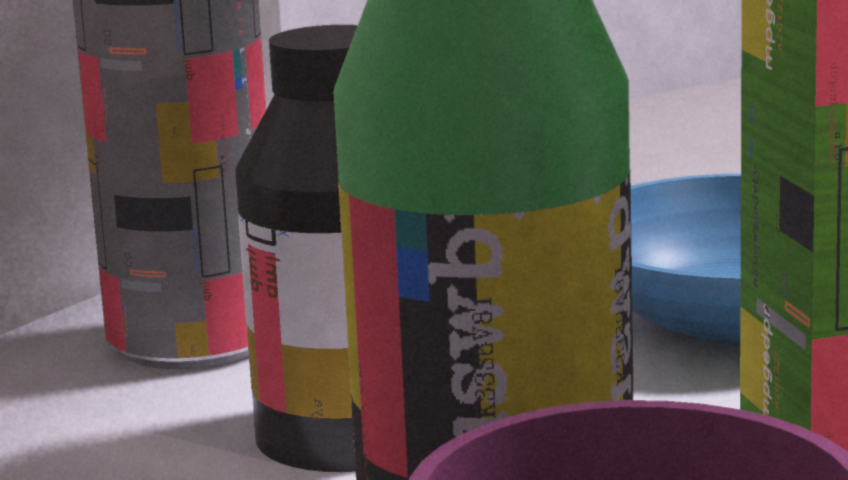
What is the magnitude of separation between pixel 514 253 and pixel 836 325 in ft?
0.409

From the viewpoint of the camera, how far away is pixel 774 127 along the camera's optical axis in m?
0.474

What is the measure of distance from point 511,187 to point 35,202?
0.303 meters

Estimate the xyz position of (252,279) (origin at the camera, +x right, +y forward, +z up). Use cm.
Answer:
(-4.4, 52.3, -1.0)

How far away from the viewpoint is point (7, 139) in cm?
62.6

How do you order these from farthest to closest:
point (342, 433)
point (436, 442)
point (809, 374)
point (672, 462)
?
point (342, 433) > point (809, 374) > point (436, 442) > point (672, 462)

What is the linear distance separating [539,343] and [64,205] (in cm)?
30.4

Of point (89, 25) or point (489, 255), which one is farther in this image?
point (89, 25)

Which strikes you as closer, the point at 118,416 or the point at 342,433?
the point at 342,433

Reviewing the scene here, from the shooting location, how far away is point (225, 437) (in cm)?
55.0

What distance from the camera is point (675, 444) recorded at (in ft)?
1.151

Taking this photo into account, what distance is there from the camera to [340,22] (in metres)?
3.497

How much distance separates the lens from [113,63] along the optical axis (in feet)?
1.876

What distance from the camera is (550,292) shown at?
0.377 metres

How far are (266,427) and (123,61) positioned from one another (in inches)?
4.47

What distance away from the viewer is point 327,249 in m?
0.507

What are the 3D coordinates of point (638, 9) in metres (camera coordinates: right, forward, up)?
(0.399, 3.805, 0.429)

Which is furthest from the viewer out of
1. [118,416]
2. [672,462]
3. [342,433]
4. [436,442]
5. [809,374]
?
[118,416]

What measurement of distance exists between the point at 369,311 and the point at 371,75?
4.6 cm

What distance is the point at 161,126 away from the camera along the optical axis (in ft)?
1.882

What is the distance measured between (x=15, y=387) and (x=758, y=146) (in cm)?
23.4

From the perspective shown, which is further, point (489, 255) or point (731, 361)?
point (731, 361)

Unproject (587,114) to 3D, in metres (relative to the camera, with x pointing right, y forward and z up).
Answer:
(0.030, 0.372, 0.023)
